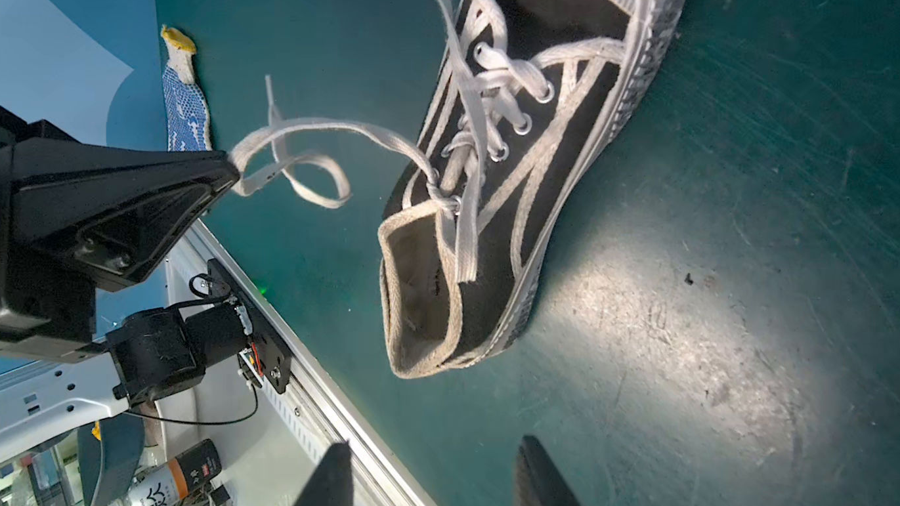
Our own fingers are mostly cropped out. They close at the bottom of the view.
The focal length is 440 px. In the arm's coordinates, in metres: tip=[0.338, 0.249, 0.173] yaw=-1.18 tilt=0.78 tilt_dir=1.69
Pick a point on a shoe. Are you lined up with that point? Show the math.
Shoe: at (563, 20)
Going straight down, the gripper lands at: (658, 249)
Gap right in the image ≈ -0.036 m
Gap up in the image ≈ 0.094 m
Image right, in the arm's axes = (cos(yaw), sin(yaw)) = (cos(-1.18), sin(-1.18)) = (0.381, -0.925)
Image up, in the arm's axes = (-sin(yaw), cos(yaw)) = (0.925, 0.381)
Move = gap right * image right + gap up * image up = -0.036 * (0.381, -0.925) + 0.094 * (0.925, 0.381) = (0.073, 0.069) m
Goal = tip + move = (0.338, 0.249) + (0.073, 0.069) = (0.411, 0.318) m
Length of the move = sqrt(0.073^2 + 0.069^2) = 0.100 m
Lined up (within 0.02 m)? 0.100 >= 0.02, so no
